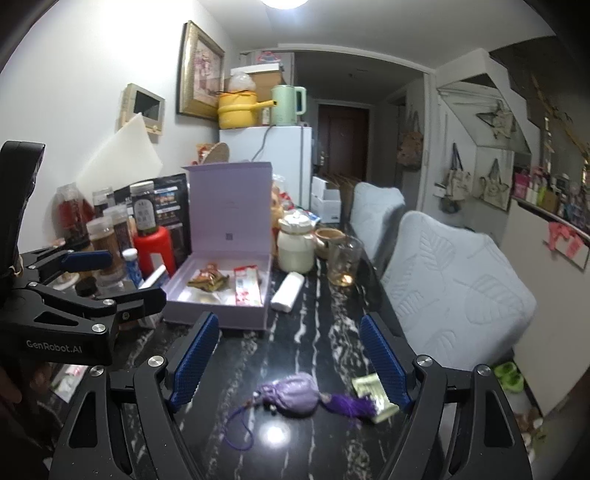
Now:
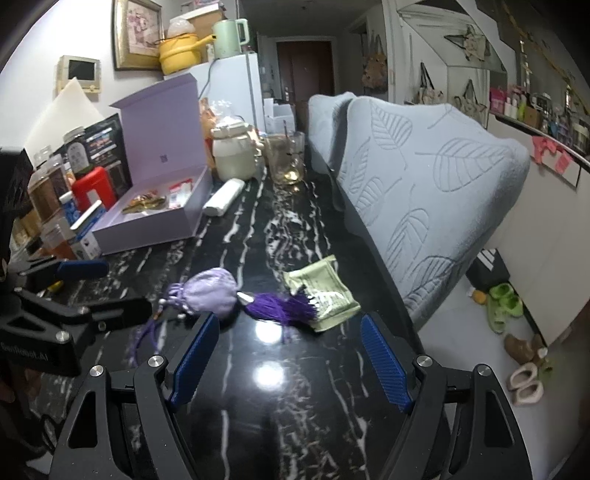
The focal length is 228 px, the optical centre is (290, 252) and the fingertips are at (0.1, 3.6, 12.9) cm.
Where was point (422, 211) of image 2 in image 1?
[452, 333]
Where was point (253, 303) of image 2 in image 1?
[331, 402]
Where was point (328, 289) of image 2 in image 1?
[382, 393]
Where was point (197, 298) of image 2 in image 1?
[291, 398]
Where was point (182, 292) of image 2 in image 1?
[276, 391]
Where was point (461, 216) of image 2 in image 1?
[479, 346]
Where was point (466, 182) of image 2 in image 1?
[488, 321]
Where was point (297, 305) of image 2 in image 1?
[363, 405]
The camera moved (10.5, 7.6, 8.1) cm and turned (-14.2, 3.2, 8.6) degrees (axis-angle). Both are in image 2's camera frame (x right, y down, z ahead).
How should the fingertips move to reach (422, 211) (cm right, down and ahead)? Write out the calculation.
Same point in image 1: (452, 333)
Lens distortion: too large to triangulate
Depth by eye ≈ 27.3 cm
Right of the camera ≈ 18.4 cm
Down from the camera ≈ -5.7 cm
Offset = (right, down, depth) - fingertips = (18.4, -5.7, 27.3) - (0.1, 3.6, 12.9) = (18.3, -9.3, 14.4) cm
Would closing now pinch that exact spot? no
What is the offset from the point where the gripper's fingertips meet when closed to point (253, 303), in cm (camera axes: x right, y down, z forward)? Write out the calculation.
Same point in image 1: (331, 402)
Lens distortion: too large to triangulate
Depth by eye ≈ 23.2 cm
Right of the camera ≈ -3.8 cm
Down from the camera ≈ 5.4 cm
Offset = (right, down, depth) - fingertips = (-3.8, 5.4, 23.2) - (0.1, 3.6, 12.9) = (-3.9, 1.8, 10.3) cm
Would closing now pinch that exact spot? no
